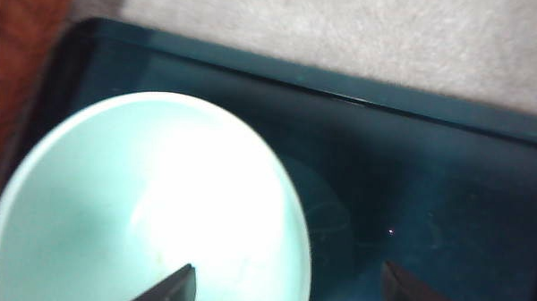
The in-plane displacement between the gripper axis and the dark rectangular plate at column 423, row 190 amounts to 5.6 centimetres to the right and 0.6 centimetres up.
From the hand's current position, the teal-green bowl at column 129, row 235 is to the left.
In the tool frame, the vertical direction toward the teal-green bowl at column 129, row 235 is down.
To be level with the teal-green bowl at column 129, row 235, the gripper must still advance 6.2 centimetres.
